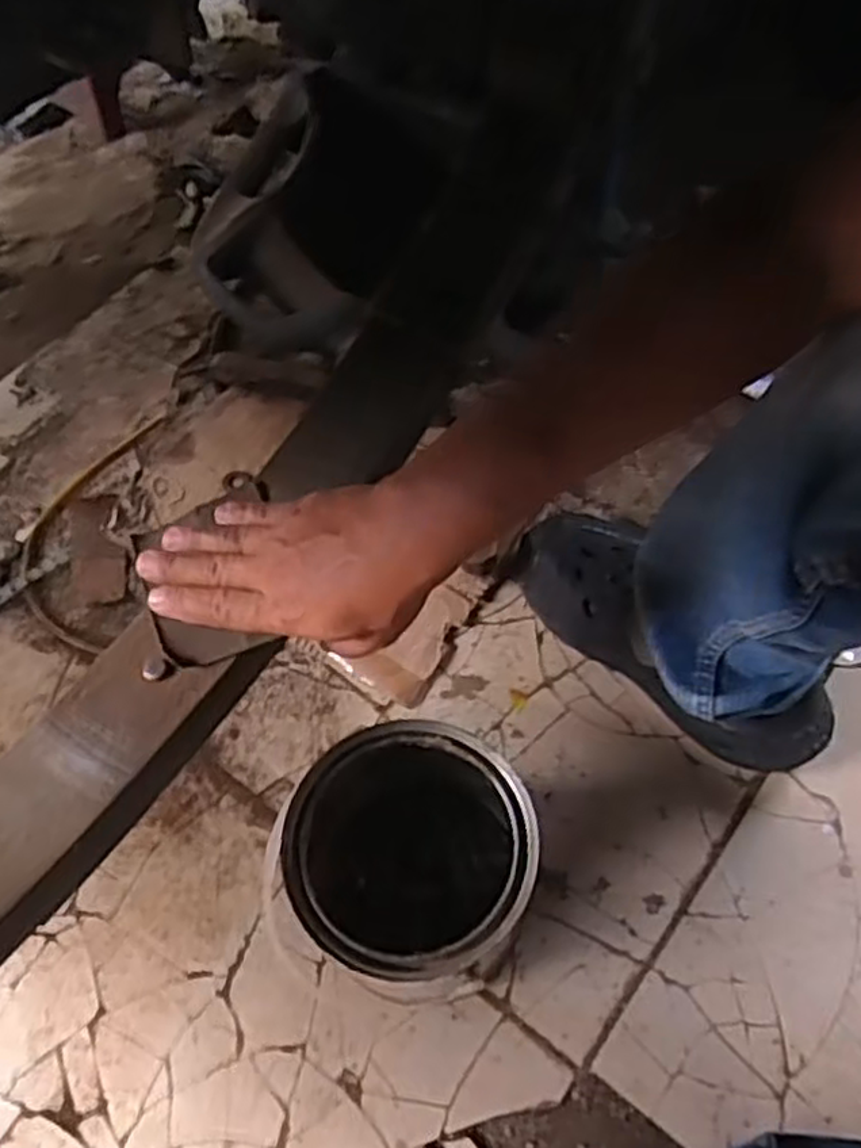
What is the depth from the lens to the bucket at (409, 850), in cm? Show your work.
Opposite edges: (409, 719), (409, 983)
True size across the view ≈ 17.7 cm
Size in the image = 983 − 719 = 264 px
Focal length ≈ 880 px
Depth = focal length × true size / size in the image = 880 × 17.7 / 264 = 59.0 cm
